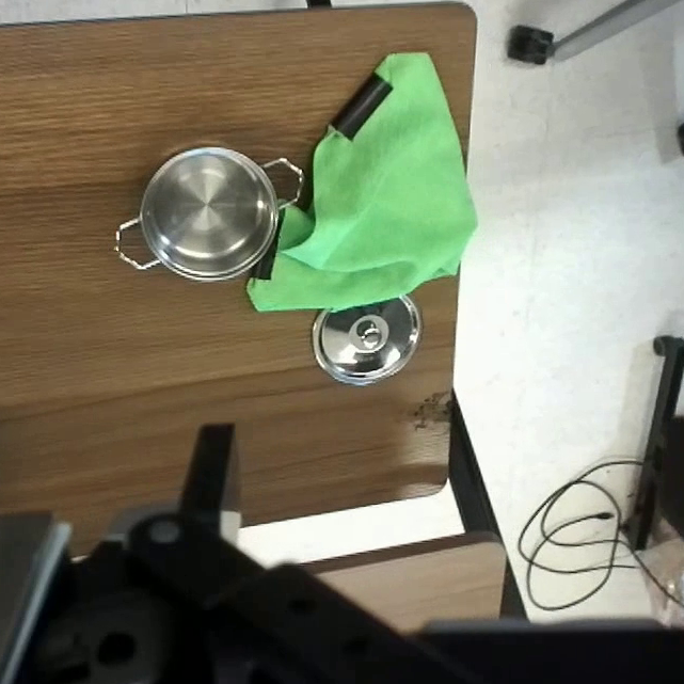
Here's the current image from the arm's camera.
- Is the width of the lid seen at <366, 337> above 6.7 cm? Answer yes or no.
= Yes
- How far does the camera sit from the silver pot seen at <209, 201>? [centimetres] Just the number.
= 59.0
- What's the camera's distance to the lid seen at <366, 337>? [centimetres] Just the number.
= 67.7
